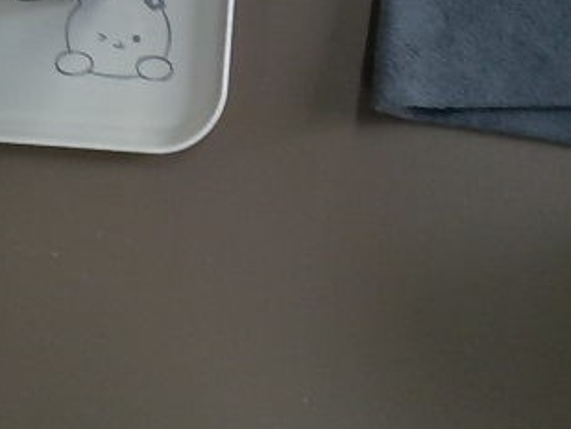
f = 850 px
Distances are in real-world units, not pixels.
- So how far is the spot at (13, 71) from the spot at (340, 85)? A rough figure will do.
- 17 cm.
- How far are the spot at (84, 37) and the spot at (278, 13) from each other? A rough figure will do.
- 10 cm.
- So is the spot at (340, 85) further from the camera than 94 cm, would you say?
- No.
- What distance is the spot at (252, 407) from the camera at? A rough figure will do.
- 45 cm.
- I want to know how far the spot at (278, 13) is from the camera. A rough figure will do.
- 42 cm.
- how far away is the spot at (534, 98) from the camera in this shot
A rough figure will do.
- 42 cm.
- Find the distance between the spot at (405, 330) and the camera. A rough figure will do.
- 44 cm.
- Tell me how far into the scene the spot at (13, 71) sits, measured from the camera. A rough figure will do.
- 43 cm.
